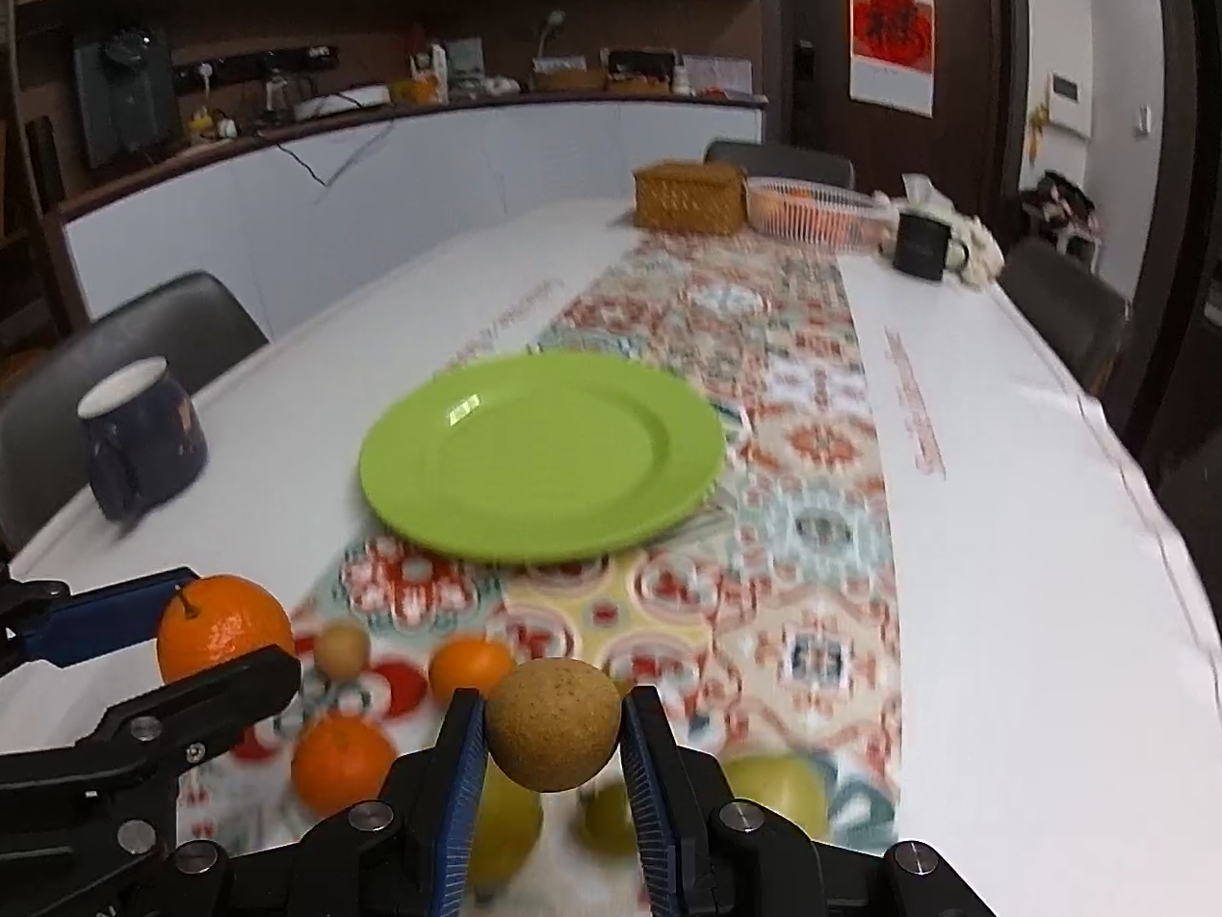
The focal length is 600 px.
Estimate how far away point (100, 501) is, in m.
0.310
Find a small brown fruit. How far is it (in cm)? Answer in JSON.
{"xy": [553, 718], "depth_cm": 10.8}
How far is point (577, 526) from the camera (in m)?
0.302
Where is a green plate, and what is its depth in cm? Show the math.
Position in the image: (542, 458)
Opposite edges: (360, 457), (723, 457)
Size in the image = 723 − 360 = 363 px
Real size ≈ 21.4 cm
Depth = focal length × real size ÷ size in the image = 600 × 21.4 ÷ 363 = 35.4 cm
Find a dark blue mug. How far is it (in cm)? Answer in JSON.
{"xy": [146, 444], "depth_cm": 33.2}
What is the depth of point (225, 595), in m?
0.137
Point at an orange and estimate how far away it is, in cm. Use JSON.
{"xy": [344, 757], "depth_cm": 17.5}
